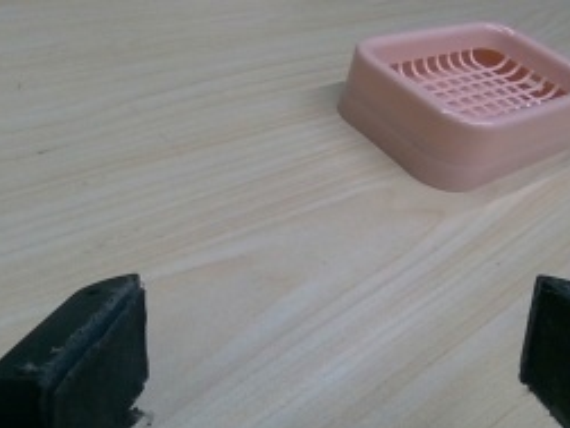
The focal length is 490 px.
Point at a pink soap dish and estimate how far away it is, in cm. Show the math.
Position in the image: (467, 98)
Edge pixels: (357, 45), (554, 152)
Apparent size = √((554 - 357)² + (152 - 45)²) = 224 px
Real size ≈ 11.5 cm
Distance = focal length × real size / apparent size = 490 × 11.5 / 224 = 25.2 cm
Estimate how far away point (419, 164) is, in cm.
22.4
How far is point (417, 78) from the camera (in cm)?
26.1
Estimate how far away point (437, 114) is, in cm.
21.0
